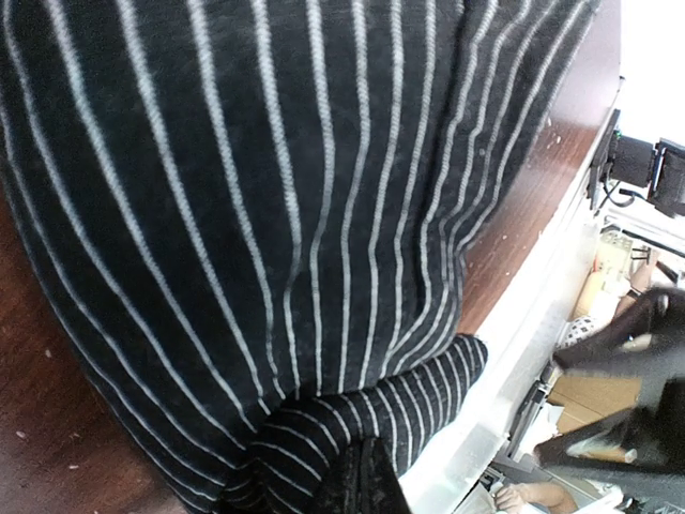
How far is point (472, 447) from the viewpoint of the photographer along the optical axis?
34.6cm

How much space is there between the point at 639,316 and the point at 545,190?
0.386ft

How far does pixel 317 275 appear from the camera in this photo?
6.2 centimetres

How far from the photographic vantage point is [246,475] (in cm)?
7.3

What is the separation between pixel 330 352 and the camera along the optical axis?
0.240ft

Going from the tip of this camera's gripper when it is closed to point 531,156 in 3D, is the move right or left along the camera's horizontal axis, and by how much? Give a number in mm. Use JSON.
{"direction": "right", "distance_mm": 94}

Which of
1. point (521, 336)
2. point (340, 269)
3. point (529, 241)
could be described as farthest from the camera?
point (521, 336)

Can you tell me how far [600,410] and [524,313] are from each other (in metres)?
2.571

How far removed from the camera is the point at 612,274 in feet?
2.250

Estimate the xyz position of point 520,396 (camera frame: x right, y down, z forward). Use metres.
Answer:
(0.267, 0.205, 0.505)

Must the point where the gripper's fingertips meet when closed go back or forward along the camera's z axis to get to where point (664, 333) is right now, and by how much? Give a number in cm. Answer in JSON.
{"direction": "forward", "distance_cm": 2.1}

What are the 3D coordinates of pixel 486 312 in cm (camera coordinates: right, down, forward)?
(7.6, 2.5, 19.4)

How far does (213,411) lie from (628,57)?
746 mm

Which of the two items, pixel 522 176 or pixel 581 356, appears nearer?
pixel 581 356

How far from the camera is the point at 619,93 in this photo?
1.360 feet

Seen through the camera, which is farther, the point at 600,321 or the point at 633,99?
the point at 600,321

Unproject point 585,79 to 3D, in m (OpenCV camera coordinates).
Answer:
(0.193, -0.156, 0.227)

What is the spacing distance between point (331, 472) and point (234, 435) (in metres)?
0.023

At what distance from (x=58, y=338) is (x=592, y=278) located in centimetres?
87.2

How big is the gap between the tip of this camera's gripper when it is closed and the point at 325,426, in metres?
0.025

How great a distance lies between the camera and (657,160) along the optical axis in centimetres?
32.9

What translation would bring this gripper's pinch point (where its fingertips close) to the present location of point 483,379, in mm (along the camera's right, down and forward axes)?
(96, 31, 155)

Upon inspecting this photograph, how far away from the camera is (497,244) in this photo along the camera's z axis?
0.562ft

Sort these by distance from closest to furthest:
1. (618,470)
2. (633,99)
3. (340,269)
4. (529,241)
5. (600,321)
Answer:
(340,269)
(618,470)
(529,241)
(633,99)
(600,321)

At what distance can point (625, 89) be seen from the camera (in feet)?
1.563

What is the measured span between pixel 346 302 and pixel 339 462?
0.131ft

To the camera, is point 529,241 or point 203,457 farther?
point 529,241
